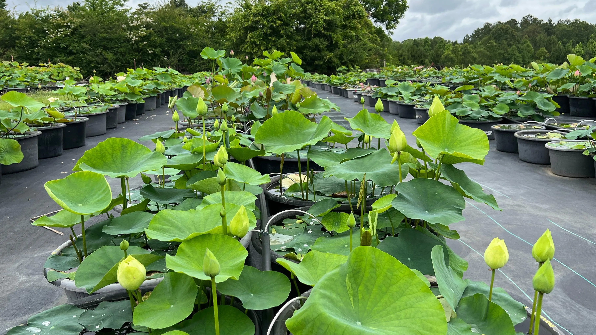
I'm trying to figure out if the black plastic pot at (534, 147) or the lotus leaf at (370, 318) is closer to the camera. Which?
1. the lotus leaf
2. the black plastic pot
1.
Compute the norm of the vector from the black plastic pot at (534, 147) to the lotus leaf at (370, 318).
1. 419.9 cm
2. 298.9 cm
1.
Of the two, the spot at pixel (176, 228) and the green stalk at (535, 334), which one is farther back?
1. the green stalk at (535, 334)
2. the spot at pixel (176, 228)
2.
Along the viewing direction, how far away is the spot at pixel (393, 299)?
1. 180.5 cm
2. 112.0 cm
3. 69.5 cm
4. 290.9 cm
2.
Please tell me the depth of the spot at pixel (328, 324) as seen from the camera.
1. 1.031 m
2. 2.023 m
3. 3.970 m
1.
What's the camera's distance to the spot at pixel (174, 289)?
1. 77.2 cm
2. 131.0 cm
2.
